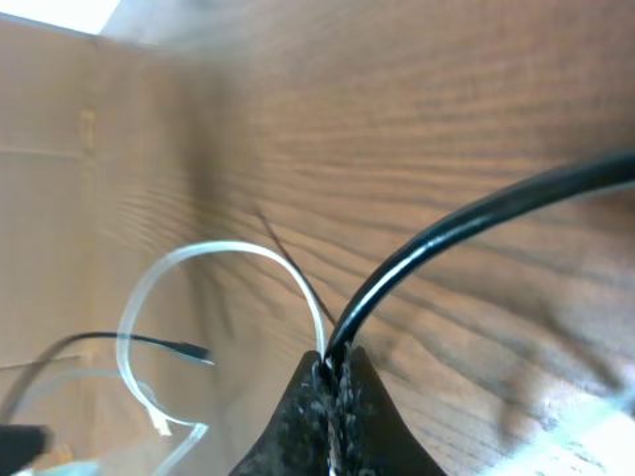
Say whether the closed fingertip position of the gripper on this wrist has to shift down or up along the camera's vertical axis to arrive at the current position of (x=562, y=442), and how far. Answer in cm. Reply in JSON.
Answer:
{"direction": "down", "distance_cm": 2.7}

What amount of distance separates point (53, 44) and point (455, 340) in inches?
33.05

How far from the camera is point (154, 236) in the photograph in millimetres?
456

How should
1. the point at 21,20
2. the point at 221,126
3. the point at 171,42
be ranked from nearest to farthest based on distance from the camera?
the point at 221,126
the point at 171,42
the point at 21,20

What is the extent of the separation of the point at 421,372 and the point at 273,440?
0.118 meters

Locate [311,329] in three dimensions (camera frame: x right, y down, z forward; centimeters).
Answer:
(-0.3, 4.9, 23.1)

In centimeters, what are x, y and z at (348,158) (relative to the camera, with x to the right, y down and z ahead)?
(1.5, -3.8, 20.4)

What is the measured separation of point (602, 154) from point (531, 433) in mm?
88

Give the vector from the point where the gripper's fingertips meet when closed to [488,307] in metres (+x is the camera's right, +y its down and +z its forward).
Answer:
(0.057, -0.011, 0.051)

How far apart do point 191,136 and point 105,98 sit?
0.378 metres

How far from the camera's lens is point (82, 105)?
29.81 inches

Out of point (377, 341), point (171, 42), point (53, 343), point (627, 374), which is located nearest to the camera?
point (627, 374)

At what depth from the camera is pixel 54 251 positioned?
76.9 centimetres

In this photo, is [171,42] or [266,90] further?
[171,42]

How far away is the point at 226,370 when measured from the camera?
31.8 cm

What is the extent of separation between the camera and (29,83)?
2.346 ft

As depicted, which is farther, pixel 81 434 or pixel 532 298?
pixel 81 434

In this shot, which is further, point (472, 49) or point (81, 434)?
point (81, 434)

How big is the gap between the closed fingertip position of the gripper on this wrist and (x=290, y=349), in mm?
156

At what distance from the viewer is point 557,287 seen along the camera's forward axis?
5.02 inches

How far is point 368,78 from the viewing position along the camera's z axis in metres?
0.191

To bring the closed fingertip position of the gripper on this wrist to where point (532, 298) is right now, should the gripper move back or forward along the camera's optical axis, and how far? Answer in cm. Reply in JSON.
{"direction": "forward", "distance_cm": 3.9}

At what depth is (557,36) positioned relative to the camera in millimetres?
126

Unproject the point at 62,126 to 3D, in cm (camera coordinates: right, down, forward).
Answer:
(-44.2, -19.4, 74.6)

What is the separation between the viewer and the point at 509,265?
139mm

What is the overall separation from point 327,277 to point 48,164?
0.720 m
